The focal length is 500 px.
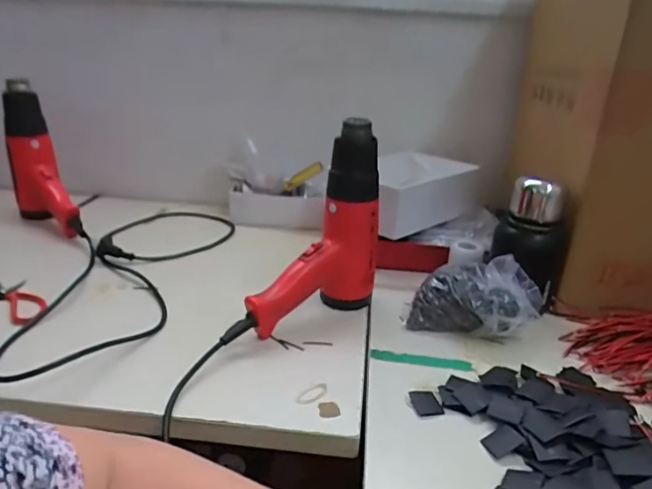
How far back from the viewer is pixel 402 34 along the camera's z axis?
108.1 cm

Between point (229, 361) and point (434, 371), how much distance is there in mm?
225

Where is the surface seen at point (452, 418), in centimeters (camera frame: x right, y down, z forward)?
(12.3, 16.9, 48.9)

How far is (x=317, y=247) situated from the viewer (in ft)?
2.007

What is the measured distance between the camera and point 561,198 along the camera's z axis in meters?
0.615

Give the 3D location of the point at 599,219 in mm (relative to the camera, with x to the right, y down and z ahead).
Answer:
(338, -31, 622)

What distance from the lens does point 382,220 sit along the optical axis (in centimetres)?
71.0

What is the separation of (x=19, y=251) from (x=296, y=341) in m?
0.493

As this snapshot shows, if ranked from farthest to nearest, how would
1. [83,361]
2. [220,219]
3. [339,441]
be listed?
[220,219]
[83,361]
[339,441]

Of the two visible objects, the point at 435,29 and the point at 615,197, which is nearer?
the point at 615,197

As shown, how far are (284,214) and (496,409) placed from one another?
527 mm

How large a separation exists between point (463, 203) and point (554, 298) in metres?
0.255

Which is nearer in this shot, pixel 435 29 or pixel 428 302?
pixel 428 302

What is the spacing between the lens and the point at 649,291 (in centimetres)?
64.5

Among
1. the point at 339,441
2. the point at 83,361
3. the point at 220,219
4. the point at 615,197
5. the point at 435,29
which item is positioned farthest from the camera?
the point at 435,29

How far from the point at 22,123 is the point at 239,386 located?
642 millimetres

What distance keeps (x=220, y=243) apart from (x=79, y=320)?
0.277 metres

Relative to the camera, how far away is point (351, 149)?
0.589 m

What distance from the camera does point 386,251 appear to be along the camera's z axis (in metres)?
0.746

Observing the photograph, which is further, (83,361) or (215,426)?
(83,361)

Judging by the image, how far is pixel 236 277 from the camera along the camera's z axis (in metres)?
0.775

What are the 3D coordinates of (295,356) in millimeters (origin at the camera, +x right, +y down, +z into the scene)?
(-34, 126, 567)

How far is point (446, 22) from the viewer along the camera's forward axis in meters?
1.139
